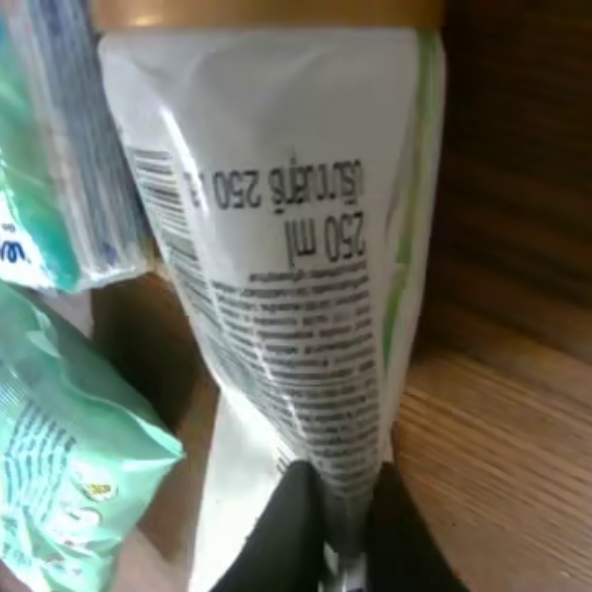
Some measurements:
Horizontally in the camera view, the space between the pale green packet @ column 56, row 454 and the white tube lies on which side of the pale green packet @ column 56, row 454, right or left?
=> right
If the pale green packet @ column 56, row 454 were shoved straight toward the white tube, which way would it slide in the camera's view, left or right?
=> right
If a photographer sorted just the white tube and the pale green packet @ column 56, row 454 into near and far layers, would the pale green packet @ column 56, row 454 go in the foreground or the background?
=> the background
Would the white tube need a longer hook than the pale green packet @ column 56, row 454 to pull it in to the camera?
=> no
